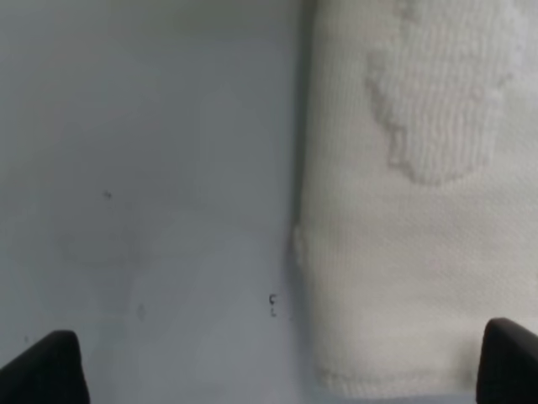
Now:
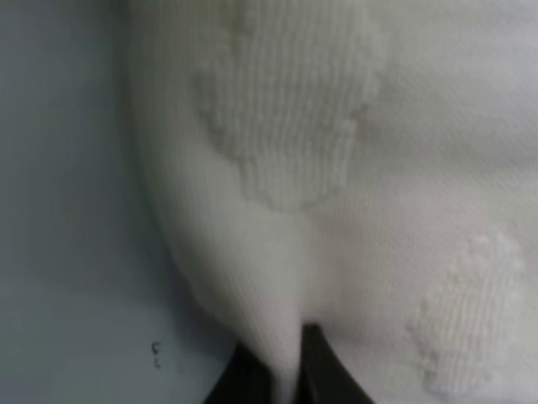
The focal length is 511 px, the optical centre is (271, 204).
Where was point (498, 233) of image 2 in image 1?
out of view
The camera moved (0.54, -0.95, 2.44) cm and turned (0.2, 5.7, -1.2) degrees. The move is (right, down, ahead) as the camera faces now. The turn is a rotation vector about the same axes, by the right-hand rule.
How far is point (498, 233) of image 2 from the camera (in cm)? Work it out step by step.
In image 1: out of view, so can't triangulate
Depth by eye ≈ 11.0 cm
